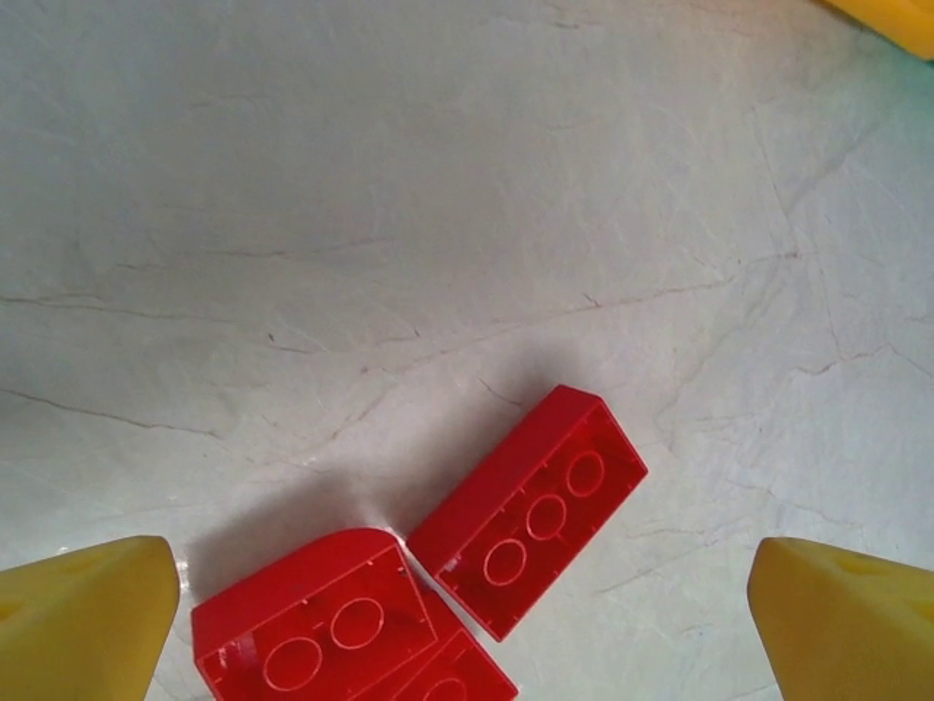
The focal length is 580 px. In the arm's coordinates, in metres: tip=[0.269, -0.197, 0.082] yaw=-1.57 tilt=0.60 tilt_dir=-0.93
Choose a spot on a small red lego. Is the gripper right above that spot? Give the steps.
Small red lego: at (456, 671)
Going straight down, the gripper lands at: (343, 464)
Error right in the image ≈ 0.021 m
Error up in the image ≈ -0.052 m
Image right, in the arm's axes = (cos(yaw), sin(yaw)) = (cos(-1.57), sin(-1.57)) = (0.001, -1.000)
Image up, in the arm's axes = (-sin(yaw), cos(yaw)) = (1.000, 0.001)
Move = error right · image right + error up · image up = 0.021 · (0.001, -1.000) + (-0.052) · (1.000, 0.001) = (-0.052, -0.021) m
Target = tip + move = (0.269, -0.197) + (-0.052, -0.021) = (0.217, -0.218) m
Length of the move = √((-0.052)² + (-0.021)²) = 0.056 m
Lined up (within 0.02 m)? 0.056 ≥ 0.02, so no
